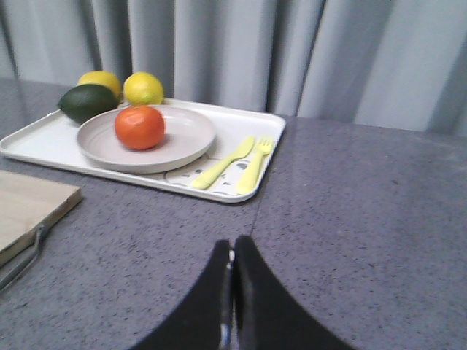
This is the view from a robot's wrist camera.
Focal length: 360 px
Looking through the camera, the yellow-green knife near 208,176 is about 46.4 centimeters away.
The physical width of the orange near 140,124 comes out to 6.8 centimeters.
Of the wooden cutting board near 33,202 and the orange near 140,124, the one farther from the camera is the orange.
